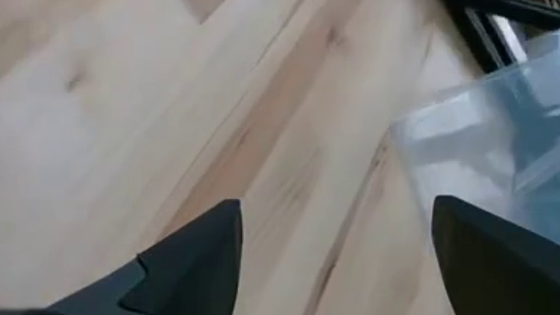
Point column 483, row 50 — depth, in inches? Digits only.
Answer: 22
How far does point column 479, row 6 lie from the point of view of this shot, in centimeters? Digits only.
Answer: 53
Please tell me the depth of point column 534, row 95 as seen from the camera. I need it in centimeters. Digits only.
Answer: 31
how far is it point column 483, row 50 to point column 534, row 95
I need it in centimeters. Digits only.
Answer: 28
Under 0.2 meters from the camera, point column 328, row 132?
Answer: no
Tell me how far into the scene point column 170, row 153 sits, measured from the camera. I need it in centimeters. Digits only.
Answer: 26
